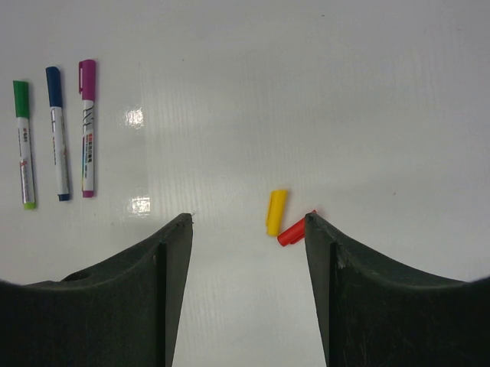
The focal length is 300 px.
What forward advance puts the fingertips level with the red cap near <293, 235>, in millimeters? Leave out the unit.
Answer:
49
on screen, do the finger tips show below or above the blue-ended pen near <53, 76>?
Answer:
below
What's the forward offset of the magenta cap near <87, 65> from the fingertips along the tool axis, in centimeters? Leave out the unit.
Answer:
20.4
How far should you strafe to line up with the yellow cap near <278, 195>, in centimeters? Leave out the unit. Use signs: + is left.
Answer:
-2.6
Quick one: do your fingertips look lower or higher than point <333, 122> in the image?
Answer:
lower
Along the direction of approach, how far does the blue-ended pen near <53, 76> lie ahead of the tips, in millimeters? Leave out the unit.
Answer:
205
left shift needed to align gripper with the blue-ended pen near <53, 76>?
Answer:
yes
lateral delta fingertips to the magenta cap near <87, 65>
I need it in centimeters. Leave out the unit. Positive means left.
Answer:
+16.3
